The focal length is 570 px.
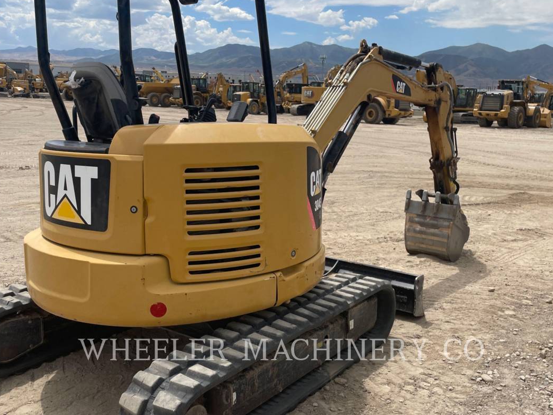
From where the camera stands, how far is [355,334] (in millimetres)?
4828

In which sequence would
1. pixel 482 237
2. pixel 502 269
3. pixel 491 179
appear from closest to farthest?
pixel 502 269
pixel 482 237
pixel 491 179

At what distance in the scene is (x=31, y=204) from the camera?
32.7ft

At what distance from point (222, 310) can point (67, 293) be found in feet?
3.19

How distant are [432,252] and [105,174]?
17.0 ft

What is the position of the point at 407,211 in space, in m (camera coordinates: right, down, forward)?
(1.75, 0.05, 7.69)

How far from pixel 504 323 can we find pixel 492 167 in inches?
447

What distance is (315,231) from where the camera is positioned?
4.25m

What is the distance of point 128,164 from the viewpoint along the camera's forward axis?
3.40 meters

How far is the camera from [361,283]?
4.82 meters

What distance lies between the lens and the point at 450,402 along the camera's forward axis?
13.6 feet

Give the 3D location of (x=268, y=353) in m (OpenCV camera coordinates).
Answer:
(-0.05, 0.92, 3.62)

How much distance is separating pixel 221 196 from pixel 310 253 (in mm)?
982

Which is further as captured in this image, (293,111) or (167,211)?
(293,111)

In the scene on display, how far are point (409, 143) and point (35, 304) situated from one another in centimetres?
1911

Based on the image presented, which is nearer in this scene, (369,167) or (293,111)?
(369,167)

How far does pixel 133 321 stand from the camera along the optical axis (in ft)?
11.4

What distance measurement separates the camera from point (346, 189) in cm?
1244

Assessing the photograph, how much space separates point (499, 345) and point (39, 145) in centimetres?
1599

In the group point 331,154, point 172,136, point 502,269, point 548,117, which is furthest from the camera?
point 548,117

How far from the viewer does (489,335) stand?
5.31 metres

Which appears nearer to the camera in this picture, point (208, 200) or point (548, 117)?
point (208, 200)

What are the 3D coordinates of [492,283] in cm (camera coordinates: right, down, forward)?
(252, 88, 673)
